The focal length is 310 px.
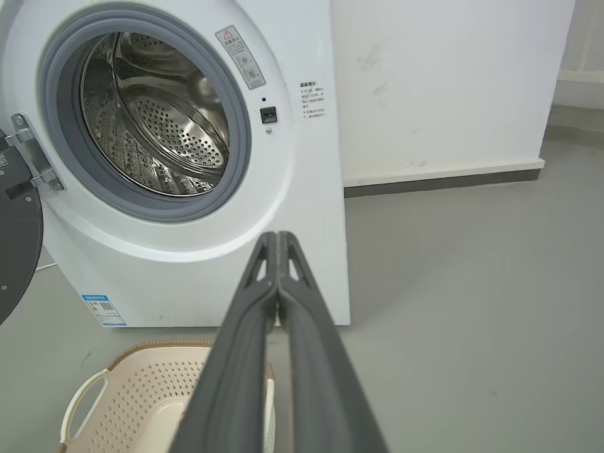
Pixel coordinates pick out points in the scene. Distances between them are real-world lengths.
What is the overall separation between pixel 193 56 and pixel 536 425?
771 mm

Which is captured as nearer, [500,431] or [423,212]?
[500,431]

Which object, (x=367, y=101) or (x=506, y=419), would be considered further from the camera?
(x=367, y=101)

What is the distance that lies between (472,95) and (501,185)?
338mm

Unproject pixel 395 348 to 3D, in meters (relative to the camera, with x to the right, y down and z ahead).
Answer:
(0.191, 0.252, 0.664)

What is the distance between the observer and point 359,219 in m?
1.064

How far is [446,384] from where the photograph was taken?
0.593 metres

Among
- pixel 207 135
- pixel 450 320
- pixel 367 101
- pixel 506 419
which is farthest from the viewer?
pixel 367 101

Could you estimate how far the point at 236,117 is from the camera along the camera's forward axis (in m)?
0.448

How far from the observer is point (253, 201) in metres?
0.528

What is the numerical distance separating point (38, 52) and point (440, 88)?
97.9 cm

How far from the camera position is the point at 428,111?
994 mm

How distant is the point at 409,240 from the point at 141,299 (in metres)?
0.740

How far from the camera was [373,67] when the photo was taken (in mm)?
925

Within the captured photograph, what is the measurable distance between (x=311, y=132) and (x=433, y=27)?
691 millimetres

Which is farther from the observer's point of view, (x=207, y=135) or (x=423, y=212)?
(x=423, y=212)

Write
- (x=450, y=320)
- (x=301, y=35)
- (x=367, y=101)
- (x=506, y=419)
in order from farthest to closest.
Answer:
1. (x=367, y=101)
2. (x=450, y=320)
3. (x=506, y=419)
4. (x=301, y=35)

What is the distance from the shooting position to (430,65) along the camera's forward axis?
0.921m

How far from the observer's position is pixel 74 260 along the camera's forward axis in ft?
1.996

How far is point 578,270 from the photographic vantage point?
771mm

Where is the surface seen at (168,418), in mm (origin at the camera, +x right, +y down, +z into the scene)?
(-257, 371, 572)

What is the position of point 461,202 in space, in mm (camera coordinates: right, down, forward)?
(519, -81, 1068)

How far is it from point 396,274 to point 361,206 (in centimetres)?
35.3
